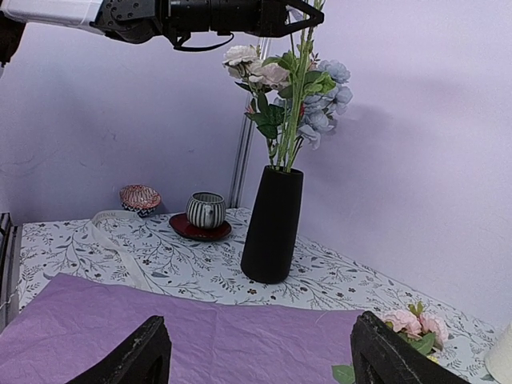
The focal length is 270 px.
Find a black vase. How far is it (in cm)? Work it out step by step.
Pixel: (267, 255)
Endpoints: (251, 221), (297, 229)
Size in the image = √((297 - 251)² + (229 - 221)²) = 47 px
True size ≈ 8.6 cm
Depth = focal length · true size / size in the image = 270 · 8.6 / 47 = 49.4 cm
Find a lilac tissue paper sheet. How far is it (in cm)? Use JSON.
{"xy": [78, 318], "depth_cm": 28.9}
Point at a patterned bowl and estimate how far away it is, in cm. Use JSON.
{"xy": [139, 199], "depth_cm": 68.5}
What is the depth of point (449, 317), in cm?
42.8
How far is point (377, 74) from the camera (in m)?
0.599
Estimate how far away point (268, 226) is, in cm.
47.2
